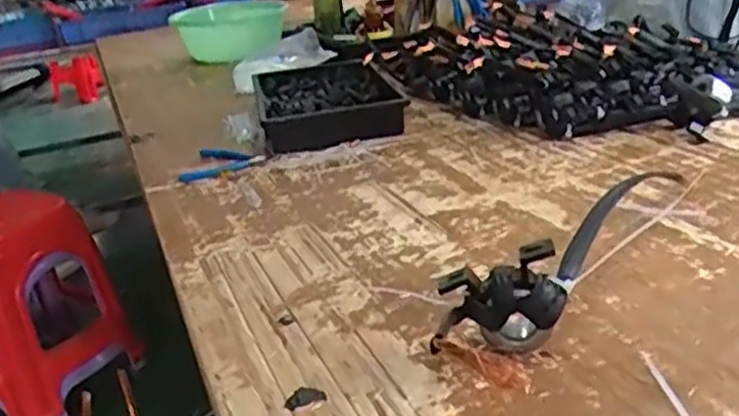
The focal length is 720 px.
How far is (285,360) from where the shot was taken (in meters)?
0.644

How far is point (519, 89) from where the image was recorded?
46.46 inches

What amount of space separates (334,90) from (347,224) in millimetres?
521

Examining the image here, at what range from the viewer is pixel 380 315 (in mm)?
698

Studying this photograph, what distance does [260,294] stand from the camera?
75.6cm

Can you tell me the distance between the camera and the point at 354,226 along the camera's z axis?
2.898 ft

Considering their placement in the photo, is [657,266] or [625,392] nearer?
[625,392]

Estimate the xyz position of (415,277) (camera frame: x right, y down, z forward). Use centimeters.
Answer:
(4.9, 7.3, 76.1)

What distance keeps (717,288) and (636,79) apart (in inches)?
20.36

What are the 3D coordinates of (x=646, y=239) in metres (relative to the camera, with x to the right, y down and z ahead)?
(0.296, 0.033, 0.774)

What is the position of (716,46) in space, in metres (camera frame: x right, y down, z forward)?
(0.583, -0.272, 1.218)

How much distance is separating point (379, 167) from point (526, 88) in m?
0.291

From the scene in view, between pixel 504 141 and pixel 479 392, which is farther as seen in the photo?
pixel 504 141

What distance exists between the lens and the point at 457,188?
96.9 cm

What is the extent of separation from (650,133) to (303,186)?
1.734ft

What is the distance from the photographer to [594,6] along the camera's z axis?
171.1cm

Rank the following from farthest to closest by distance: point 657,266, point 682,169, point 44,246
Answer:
1. point 44,246
2. point 682,169
3. point 657,266

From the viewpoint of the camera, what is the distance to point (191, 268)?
0.822 metres

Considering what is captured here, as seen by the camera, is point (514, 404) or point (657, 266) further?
point (657, 266)

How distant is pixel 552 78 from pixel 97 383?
3.990ft

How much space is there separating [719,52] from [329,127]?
0.667 m

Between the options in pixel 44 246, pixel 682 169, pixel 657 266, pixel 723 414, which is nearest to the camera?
pixel 723 414

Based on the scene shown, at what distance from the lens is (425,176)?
1010mm
